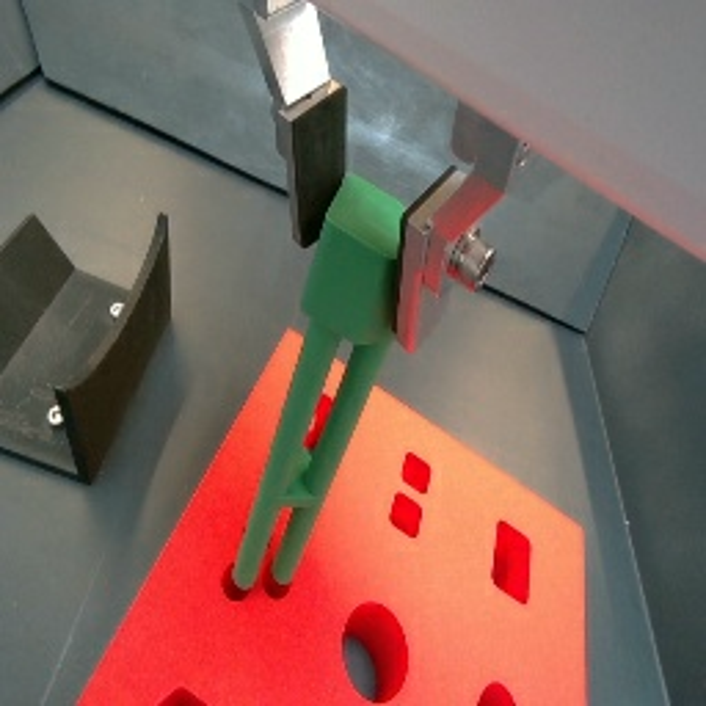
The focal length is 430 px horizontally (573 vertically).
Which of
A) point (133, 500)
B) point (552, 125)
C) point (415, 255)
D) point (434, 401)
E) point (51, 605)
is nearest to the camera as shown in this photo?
point (552, 125)

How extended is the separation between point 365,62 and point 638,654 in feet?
1.541

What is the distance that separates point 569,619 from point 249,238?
1.130 ft

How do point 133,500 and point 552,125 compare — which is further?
point 133,500

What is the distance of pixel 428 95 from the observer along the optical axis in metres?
0.467

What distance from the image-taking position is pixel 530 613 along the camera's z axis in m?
0.251

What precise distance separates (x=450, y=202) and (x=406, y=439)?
0.198 m

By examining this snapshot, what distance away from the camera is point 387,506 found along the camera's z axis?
0.852 feet

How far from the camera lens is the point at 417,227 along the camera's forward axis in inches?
4.12

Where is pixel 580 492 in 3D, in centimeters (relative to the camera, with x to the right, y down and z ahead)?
(20.7, 9.2, 37.5)

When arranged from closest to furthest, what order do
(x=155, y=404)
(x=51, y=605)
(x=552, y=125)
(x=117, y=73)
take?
(x=552, y=125)
(x=51, y=605)
(x=155, y=404)
(x=117, y=73)

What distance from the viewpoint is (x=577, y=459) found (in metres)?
0.394

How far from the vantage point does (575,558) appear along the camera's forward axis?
0.279m

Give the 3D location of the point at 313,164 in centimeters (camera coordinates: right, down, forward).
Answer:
(-1.0, -4.5, 13.6)

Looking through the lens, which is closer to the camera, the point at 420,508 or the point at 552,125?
the point at 552,125

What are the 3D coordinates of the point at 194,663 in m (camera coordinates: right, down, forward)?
(-0.068, 0.106, 0.193)

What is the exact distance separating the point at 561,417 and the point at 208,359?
0.329 metres

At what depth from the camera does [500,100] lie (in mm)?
68

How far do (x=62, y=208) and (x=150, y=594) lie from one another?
289 mm

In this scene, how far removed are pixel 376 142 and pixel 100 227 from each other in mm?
278

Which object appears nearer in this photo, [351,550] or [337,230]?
[337,230]

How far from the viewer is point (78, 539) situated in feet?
0.821

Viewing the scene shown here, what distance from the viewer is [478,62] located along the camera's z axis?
67 mm
